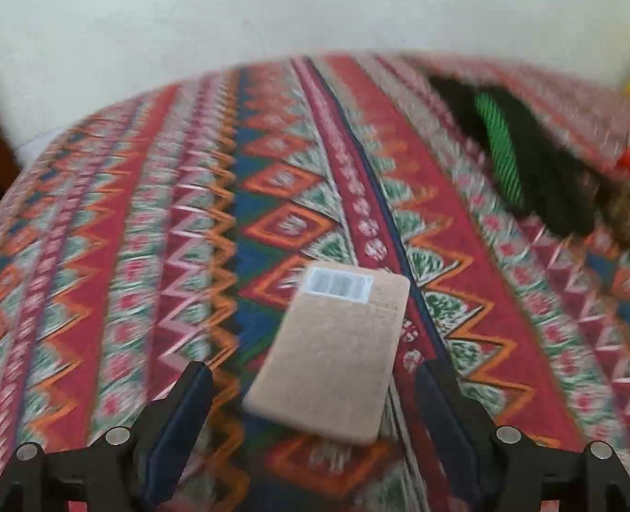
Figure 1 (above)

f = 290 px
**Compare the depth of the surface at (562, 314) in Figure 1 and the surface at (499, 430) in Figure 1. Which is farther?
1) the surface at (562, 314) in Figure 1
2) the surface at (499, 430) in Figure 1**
1)

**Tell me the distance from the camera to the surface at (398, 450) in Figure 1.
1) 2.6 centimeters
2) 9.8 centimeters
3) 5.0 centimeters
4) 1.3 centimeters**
2)

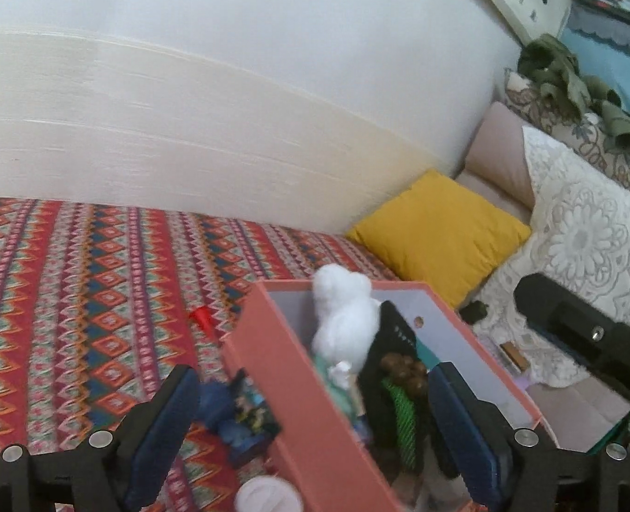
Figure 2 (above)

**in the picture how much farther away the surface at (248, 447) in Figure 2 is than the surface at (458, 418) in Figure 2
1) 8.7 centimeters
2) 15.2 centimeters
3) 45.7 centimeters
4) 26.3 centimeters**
2)

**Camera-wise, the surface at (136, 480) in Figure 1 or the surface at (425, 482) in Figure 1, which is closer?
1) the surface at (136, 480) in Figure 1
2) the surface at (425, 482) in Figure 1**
1)

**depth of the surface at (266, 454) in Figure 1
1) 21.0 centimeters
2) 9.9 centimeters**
2)

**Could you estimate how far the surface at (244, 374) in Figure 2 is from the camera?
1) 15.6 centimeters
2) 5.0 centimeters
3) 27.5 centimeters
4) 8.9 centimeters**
3)

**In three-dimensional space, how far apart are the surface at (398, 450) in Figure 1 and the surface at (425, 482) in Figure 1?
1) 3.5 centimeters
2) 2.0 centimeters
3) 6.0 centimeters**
2)

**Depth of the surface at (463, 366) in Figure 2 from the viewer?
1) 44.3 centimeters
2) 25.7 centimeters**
1)

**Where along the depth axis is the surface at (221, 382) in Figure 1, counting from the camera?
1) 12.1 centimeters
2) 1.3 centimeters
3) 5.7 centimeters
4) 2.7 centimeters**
1)

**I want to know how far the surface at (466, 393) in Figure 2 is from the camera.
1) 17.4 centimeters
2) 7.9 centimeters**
2)

